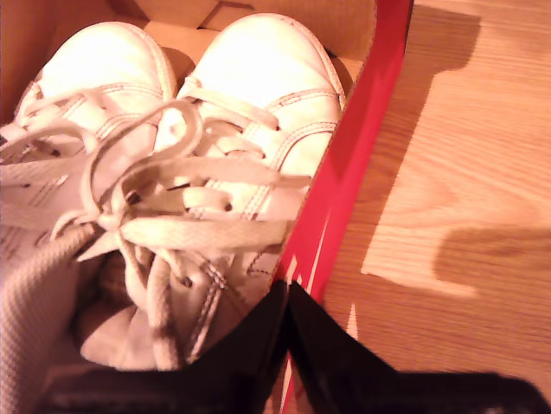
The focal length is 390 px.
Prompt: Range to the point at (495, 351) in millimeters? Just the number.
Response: 181

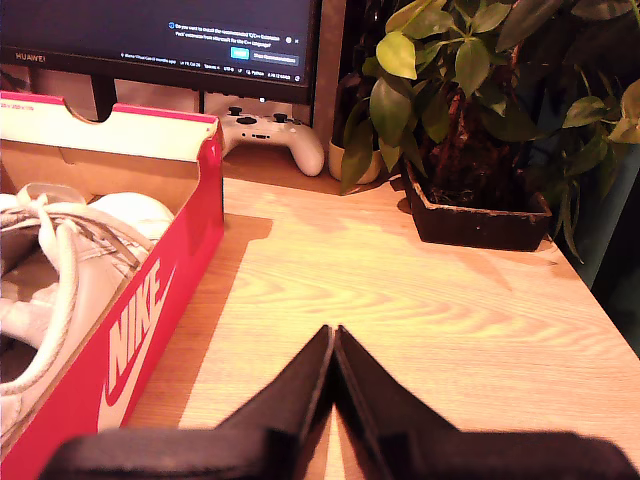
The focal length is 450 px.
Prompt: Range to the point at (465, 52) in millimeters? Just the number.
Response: 350

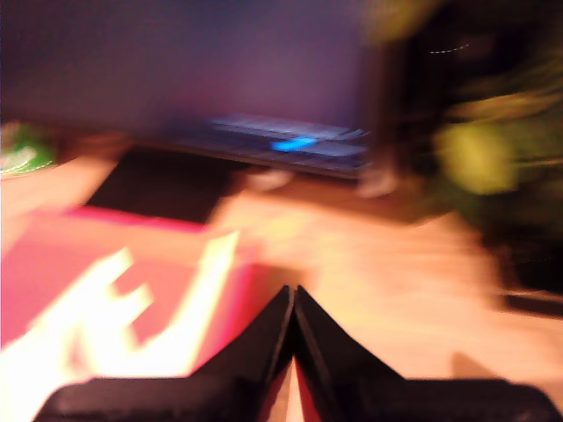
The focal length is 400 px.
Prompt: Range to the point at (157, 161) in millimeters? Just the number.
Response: 558

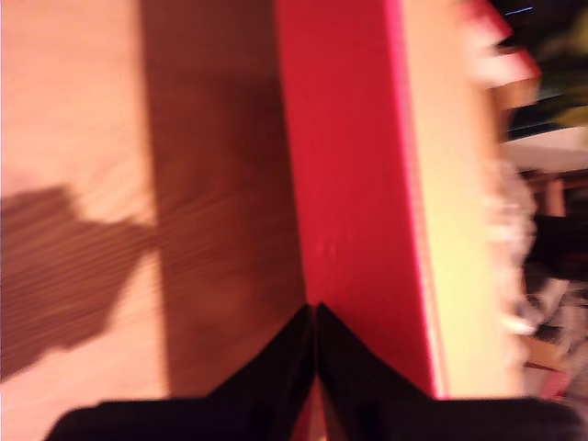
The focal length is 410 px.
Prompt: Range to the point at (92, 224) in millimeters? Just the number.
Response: 205

